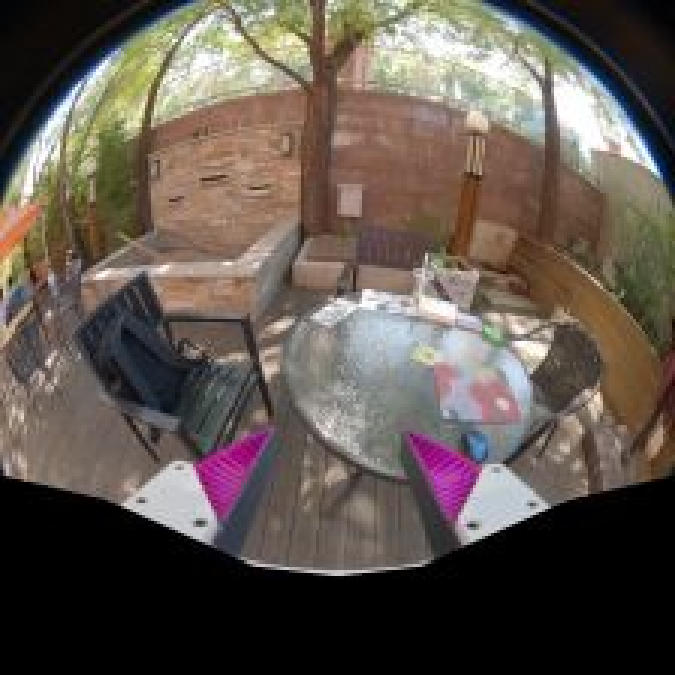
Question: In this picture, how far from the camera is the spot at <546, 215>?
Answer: 2.56 metres

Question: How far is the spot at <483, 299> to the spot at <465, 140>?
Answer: 2.33 metres

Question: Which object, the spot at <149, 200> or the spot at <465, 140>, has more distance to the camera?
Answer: the spot at <149, 200>

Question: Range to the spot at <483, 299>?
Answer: 2.71 metres

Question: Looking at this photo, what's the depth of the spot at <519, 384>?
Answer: 0.66 metres

